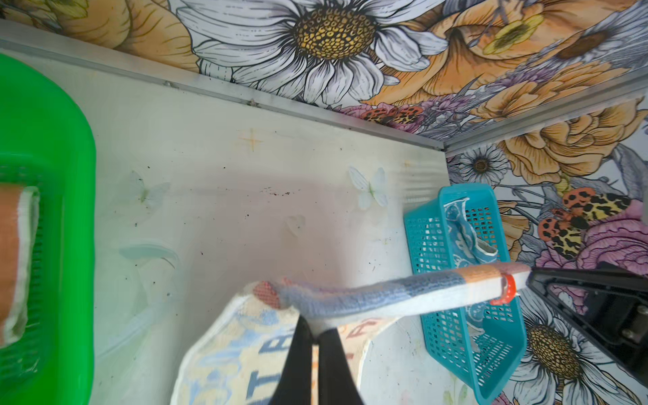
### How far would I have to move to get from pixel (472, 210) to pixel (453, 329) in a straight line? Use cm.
29.6 centimeters

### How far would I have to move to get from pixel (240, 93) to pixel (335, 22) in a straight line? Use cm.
17.2 centimeters

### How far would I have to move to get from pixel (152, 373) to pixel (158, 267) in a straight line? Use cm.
9.8 centimeters

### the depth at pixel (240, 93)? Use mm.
358 millimeters

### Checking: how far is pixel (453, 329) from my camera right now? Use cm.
40.7 centimeters

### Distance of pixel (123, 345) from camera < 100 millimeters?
nope

